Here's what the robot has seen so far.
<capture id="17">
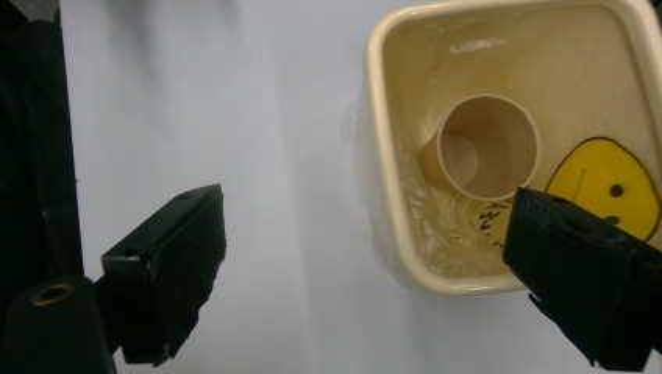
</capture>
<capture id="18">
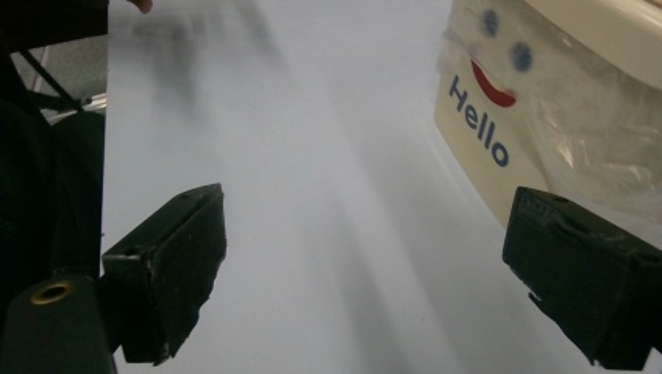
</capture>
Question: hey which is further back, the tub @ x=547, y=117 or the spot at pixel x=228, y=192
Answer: The more distant is the spot at pixel x=228, y=192.

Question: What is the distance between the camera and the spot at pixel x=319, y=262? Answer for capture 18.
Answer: It's 22.3cm away.

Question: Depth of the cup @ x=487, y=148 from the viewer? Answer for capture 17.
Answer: I'd estimate 29.9cm.

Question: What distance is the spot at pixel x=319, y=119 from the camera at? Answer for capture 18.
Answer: The depth is 29.2cm.

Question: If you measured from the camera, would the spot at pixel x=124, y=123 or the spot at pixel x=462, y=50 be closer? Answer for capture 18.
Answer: The spot at pixel x=462, y=50.

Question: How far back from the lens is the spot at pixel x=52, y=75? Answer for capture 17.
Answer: Depth: 34.5cm.

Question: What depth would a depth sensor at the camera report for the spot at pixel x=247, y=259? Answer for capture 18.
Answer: Roughly 22.8cm.

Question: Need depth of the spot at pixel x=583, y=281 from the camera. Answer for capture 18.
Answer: The camera is 6.9cm from the spot at pixel x=583, y=281.

